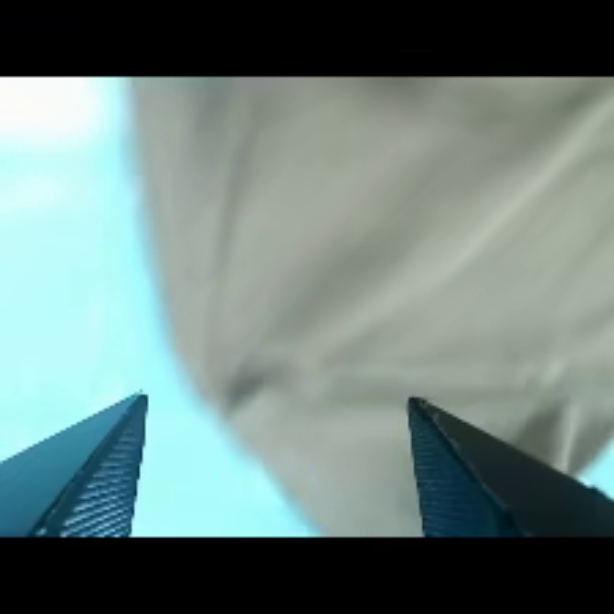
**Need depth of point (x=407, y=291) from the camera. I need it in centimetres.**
24.5cm

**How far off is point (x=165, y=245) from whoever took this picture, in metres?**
0.206m

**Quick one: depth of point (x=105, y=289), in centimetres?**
21.4cm

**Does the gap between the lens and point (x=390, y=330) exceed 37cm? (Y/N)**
N

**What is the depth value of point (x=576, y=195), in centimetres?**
23.0cm

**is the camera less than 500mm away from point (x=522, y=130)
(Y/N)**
Y

